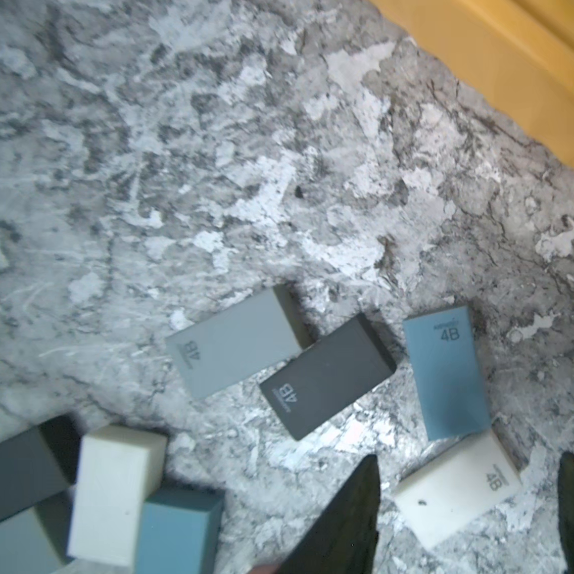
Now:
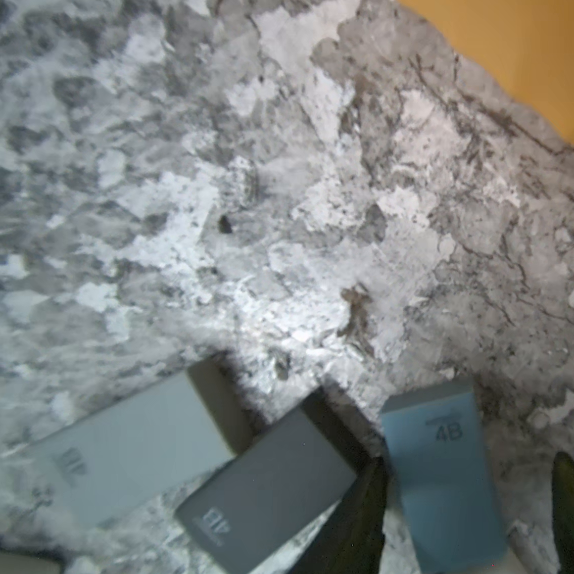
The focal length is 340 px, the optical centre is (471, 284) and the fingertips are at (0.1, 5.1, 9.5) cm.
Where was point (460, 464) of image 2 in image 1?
[457, 359]
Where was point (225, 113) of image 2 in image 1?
[302, 118]
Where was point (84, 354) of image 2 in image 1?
[196, 282]
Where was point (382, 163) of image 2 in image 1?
[406, 151]
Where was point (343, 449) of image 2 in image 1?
[379, 348]
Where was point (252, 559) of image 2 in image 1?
[310, 426]
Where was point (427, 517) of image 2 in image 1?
[434, 400]
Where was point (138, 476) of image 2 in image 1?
[234, 362]
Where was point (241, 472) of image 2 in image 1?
[306, 360]
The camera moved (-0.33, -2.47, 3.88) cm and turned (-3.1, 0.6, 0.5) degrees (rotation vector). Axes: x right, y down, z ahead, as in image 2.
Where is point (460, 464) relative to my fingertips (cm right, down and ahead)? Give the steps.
Same point in image 1: (457, 359)
Lens distortion: small
With the camera's turn undone = (457, 359) rotated by (3.1, -0.6, -0.5) degrees = (454, 340)
Parallax in y = 340 − 464 = -124 px
Pixels from centre = 340 − 284 = 56 px
Depth = (focal length × move down − pixels from centre × move ahead) ÷ parallax = (340 × (-2.47) − 56 × 3.88) ÷ (-124) = (-839.8 − 217.28) ÷ (-124) = -1057.08 ÷ (-124) = 8.5 cm
Right of the camera ≈ -0.3 cm
Down from the camera ≈ 4.2 cm
Offset = (right, down, depth) − fingertips = (-0.3, 4.2, 8.5) − (0.1, 5.1, 9.5) = (-0.4, -0.9, -1.0) cm
If I closed now, would that point be between the fingertips? maybe
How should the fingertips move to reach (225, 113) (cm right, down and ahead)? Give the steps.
Same point in image 1: (302, 118)
Lens distortion: small
With the camera's turn undone = (302, 118) rotated by (3.1, -0.6, -0.5) degrees = (291, 95)
Parallax in x = 291 − 225 = 66 px
Pixels from centre = 291 − 471 = -180 px
Depth = (focal length × move right − pixels from centre × move ahead) ÷ parallax = (340 × (-0.33) − (-180) × 3.88) ÷ 66 = (-112.2 − (-698.4)) ÷ 66 = 586.2 ÷ 66 = 8.9 cm
Right of the camera ≈ -6.4 cm
Down from the camera ≈ -4.1 cm
Offset = (right, down, depth) − fingertips = (-6.4, -4.1, 8.9) − (0.1, 5.1, 9.5) = (-6.5, -9.2, -0.6) cm
If I closed now, would that point be between the fingertips? no
